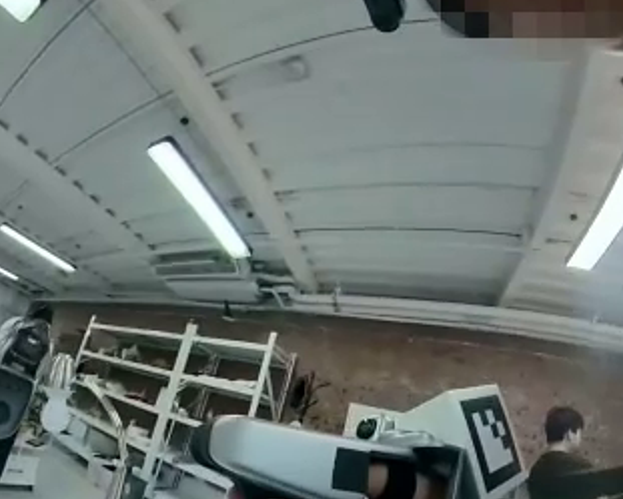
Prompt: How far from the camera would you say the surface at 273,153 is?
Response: about 7.4 ft

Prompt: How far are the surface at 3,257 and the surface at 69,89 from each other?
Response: about 14.1 ft

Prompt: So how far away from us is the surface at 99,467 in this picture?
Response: about 6.7 ft

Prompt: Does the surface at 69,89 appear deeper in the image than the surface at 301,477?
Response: yes

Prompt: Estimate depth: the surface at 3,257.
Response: about 12.2 ft

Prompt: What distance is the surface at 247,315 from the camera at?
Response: about 11.9 ft

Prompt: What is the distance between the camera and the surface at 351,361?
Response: about 9.8 ft

